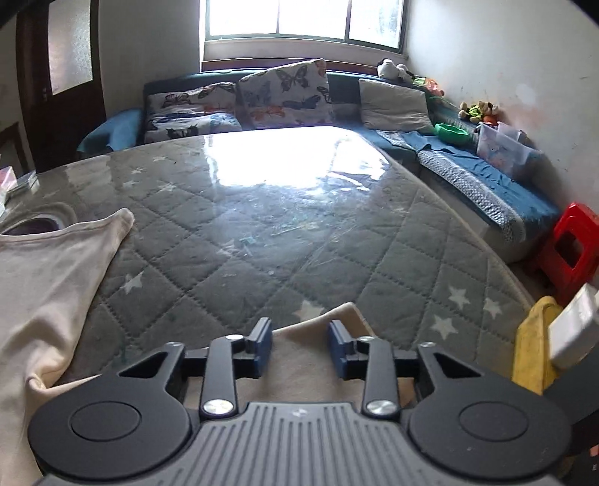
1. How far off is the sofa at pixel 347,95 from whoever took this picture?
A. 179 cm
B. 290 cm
A.
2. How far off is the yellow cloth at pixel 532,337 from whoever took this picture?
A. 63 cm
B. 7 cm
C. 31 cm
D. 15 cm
D.
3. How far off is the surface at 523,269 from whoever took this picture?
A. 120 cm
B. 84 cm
A.
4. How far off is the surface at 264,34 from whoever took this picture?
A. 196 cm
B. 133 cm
A.
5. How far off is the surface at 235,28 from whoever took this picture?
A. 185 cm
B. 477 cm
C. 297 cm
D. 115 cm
A.
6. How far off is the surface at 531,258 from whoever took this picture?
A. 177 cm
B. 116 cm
B.
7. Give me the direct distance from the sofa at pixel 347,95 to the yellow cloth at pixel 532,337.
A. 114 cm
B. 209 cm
B.
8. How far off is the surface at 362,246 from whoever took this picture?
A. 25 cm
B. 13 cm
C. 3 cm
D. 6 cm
A.
